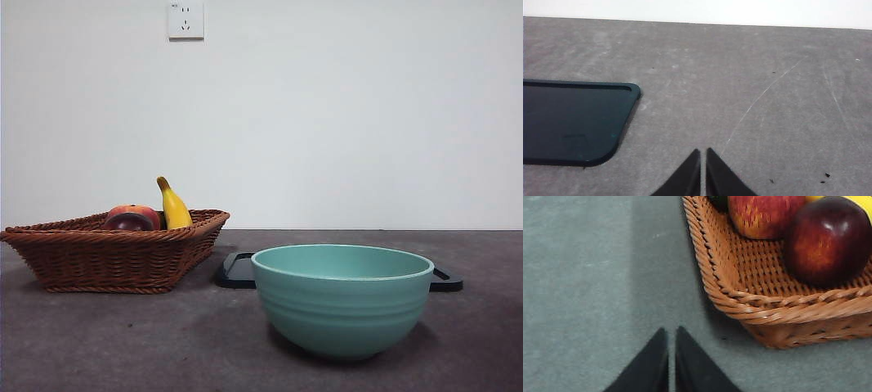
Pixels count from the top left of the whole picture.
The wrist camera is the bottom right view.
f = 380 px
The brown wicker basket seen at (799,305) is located 109 mm from the end effector's fingertips.
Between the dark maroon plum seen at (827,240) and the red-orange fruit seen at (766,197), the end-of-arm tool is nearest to the dark maroon plum.
